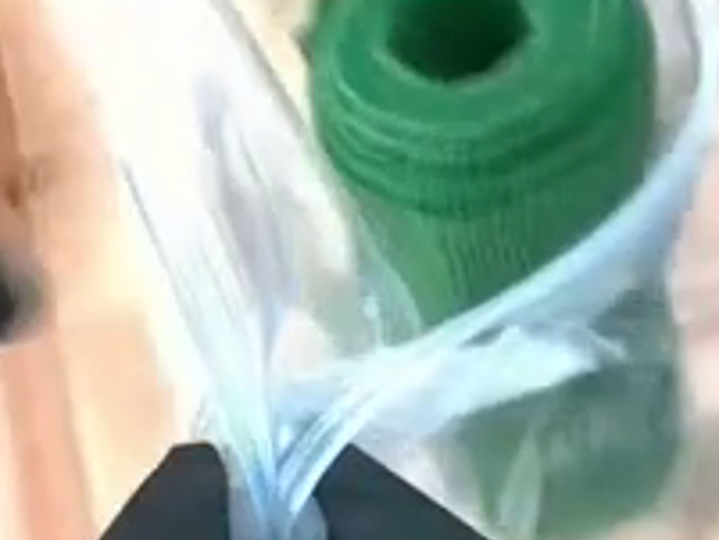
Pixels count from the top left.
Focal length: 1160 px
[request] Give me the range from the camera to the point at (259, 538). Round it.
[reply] Around 9 cm.
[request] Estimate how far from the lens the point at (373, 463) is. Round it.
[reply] About 10 cm.
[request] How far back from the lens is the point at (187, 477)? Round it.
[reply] 9 cm.
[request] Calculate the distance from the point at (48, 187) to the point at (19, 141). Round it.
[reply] Best guess: 4 cm.
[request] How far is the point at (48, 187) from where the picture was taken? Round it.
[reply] Its depth is about 54 cm.
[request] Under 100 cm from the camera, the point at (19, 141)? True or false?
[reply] true
